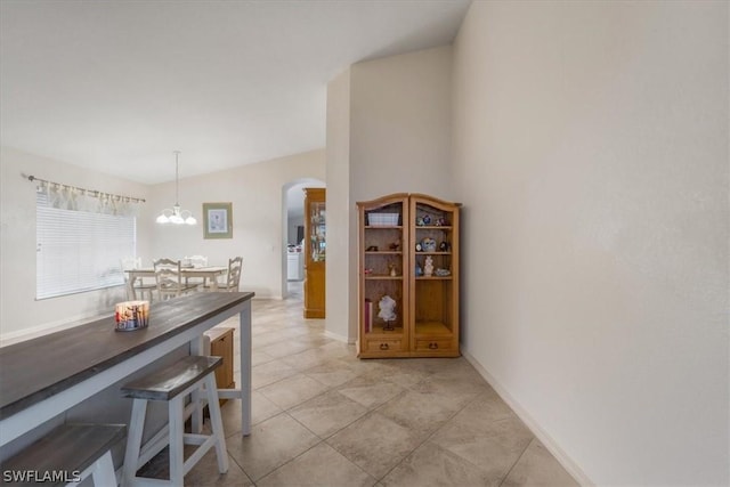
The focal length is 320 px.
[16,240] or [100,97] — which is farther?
[16,240]

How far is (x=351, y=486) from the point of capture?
1.48 meters

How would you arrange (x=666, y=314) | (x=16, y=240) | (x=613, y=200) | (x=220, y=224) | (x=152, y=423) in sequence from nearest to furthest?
(x=666, y=314)
(x=613, y=200)
(x=152, y=423)
(x=16, y=240)
(x=220, y=224)

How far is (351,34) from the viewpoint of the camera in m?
3.02

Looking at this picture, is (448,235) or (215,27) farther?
(448,235)

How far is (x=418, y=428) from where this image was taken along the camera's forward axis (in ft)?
6.35

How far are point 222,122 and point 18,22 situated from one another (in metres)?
2.14

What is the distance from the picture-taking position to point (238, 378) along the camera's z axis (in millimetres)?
2758

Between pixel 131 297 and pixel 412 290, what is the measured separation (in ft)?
15.2

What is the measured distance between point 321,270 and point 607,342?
12.4ft

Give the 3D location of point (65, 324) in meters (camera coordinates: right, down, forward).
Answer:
(-4.21, 1.14, 4.47)

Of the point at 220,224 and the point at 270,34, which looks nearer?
the point at 270,34

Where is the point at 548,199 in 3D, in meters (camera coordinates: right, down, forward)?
(1.04, -0.25, 1.80)

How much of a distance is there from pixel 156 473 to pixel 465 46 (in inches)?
157

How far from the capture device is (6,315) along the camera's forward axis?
3721 millimetres

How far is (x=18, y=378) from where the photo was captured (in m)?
0.80

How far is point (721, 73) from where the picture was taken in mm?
939

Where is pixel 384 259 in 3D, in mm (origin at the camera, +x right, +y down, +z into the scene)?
(219, 175, 3486)

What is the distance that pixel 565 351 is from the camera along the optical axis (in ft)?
5.43

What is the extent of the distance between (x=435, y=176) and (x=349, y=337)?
206 cm

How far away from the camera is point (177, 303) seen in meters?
1.75

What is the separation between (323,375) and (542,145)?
236cm

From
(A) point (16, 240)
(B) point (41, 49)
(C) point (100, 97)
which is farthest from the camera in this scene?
(A) point (16, 240)
